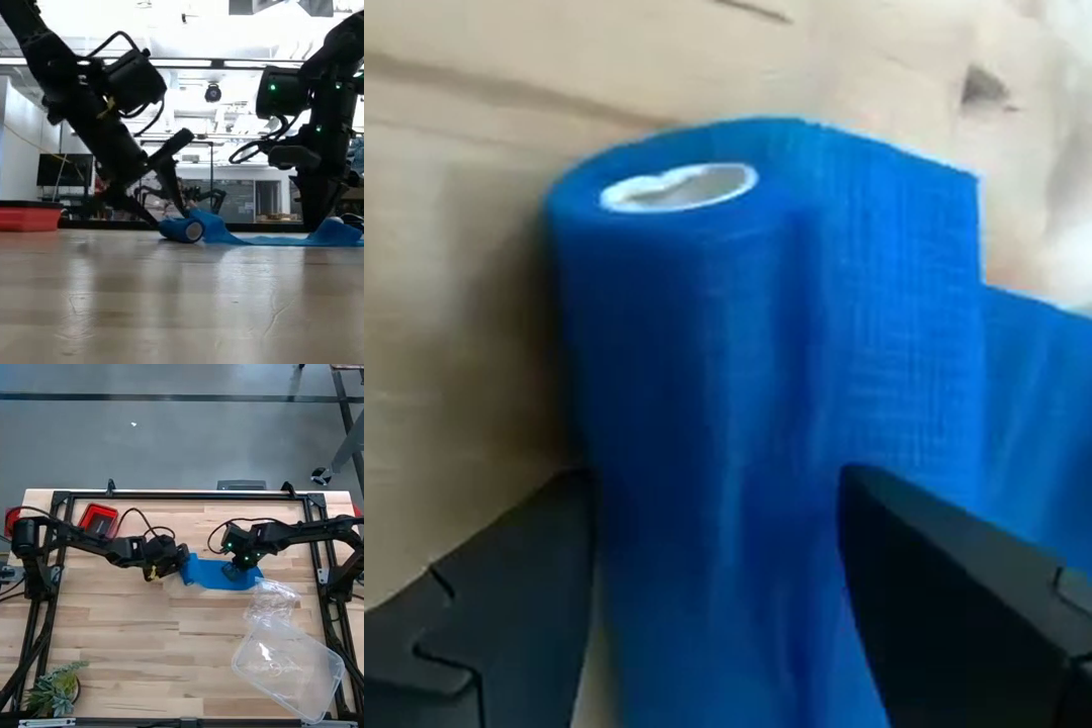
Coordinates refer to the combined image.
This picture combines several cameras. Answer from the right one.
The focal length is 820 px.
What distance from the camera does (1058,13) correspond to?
0.183m

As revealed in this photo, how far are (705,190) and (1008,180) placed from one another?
0.340 feet

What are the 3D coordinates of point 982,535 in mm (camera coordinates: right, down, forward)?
(25, 17, 85)

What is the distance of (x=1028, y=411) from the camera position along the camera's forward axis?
0.214 m

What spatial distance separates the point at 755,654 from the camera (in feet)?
0.389

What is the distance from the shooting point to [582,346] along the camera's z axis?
10.5cm

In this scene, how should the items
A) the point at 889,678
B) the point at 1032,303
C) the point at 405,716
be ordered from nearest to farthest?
the point at 405,716 < the point at 889,678 < the point at 1032,303

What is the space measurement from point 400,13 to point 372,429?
47 mm

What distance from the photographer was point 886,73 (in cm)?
14.7

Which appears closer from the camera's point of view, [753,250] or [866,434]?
[753,250]

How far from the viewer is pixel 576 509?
89 mm

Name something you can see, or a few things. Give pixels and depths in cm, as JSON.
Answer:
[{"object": "blue bandage", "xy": [771, 381], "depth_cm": 11.0}]

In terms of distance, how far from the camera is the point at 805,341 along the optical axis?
113 mm

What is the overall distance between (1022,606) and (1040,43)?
149 mm

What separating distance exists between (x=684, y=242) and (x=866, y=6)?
0.067 metres

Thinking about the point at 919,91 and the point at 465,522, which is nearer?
the point at 465,522

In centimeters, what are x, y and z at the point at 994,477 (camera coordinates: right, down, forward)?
(6.5, 2.8, 20.8)

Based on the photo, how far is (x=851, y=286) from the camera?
0.387 ft
